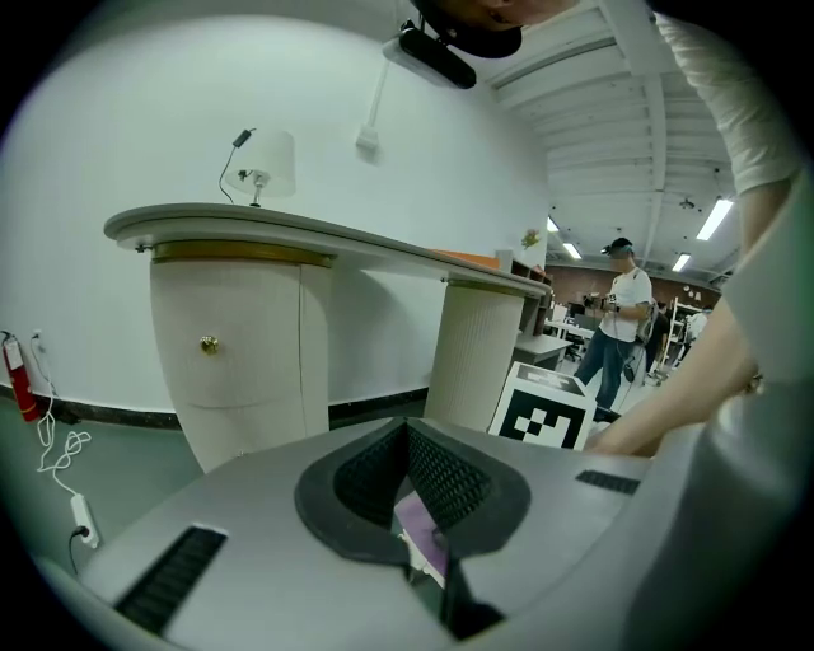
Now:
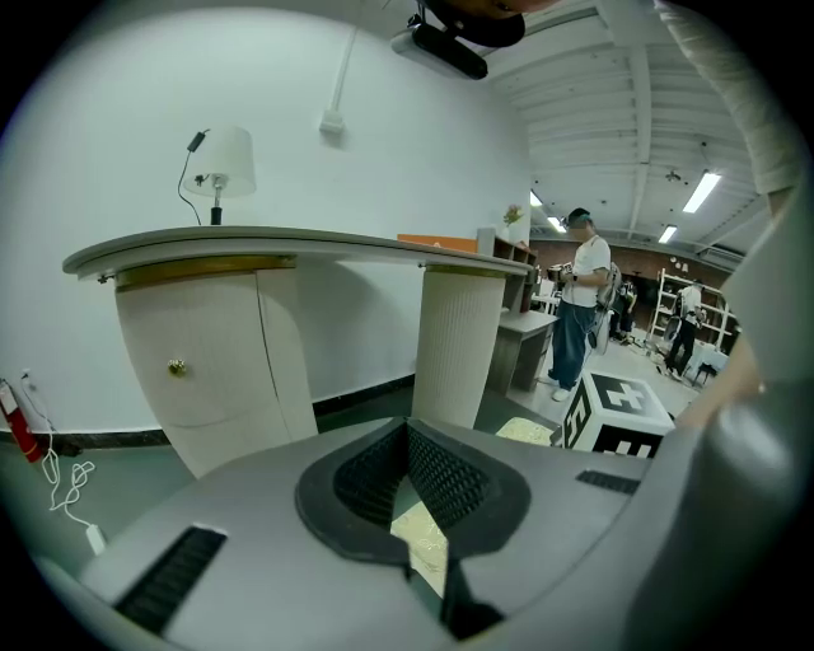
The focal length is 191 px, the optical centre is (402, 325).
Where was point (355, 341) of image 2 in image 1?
[372, 350]
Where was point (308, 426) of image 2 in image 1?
[321, 425]
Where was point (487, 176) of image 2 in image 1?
[508, 200]
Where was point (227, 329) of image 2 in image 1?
[265, 316]
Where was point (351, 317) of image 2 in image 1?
[371, 325]
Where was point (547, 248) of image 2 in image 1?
[561, 274]
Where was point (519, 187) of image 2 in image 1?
[537, 212]
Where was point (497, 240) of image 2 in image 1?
[515, 263]
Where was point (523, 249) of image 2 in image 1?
[539, 273]
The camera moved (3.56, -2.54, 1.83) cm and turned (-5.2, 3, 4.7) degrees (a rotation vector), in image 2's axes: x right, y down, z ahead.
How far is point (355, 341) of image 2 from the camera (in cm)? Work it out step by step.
Same point in image 1: (372, 350)
Lens distortion: small
With the camera's turn undone = (372, 350) rotated by (5.2, -3, -4.7) degrees = (363, 335)
Disparity in x = 363 - 355 = 8 px, too small to triangulate
Estimated depth: about 89.2 cm
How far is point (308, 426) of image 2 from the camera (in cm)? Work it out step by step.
Same point in image 1: (321, 425)
Lens distortion: too large to triangulate
Estimated depth: about 43.4 cm
